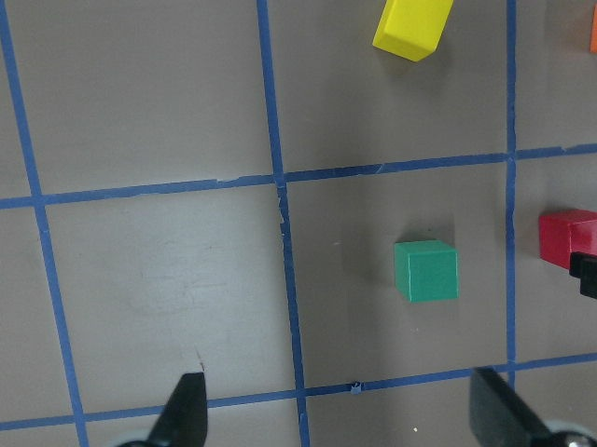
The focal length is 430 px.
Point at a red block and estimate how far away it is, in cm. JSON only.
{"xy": [566, 232], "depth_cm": 42.1}
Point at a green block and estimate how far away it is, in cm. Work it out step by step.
Pixel: (425, 264)
Endpoints: (396, 272), (457, 269)
Span in pixels = √((457 − 396)² + (272 − 269)²) = 61 px
Actual span ≈ 6.0 cm
Distance = focal length × actual span ÷ span in pixels = 430 × 6.0 ÷ 61 = 42.3 cm
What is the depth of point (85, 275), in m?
0.439
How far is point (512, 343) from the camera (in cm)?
48.5
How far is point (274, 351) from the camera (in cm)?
46.8
